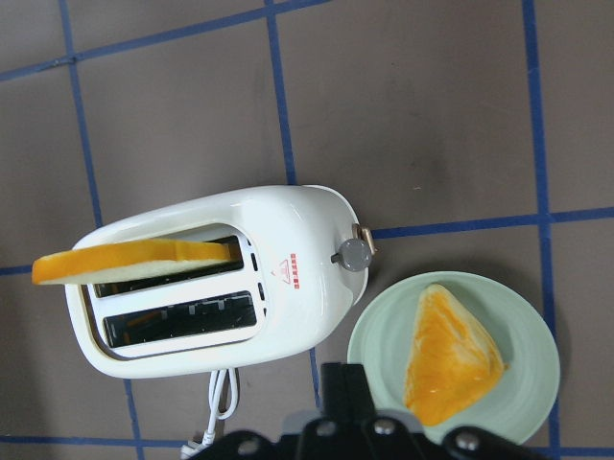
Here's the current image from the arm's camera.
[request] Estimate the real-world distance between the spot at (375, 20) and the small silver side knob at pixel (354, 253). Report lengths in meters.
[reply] 0.245 meters
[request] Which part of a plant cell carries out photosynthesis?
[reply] The chloroplast.
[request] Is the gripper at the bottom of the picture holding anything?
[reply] No, it doesn't appear to be.
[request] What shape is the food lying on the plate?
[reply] Roughly triangular.
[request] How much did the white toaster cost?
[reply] I can't tell from the photo.
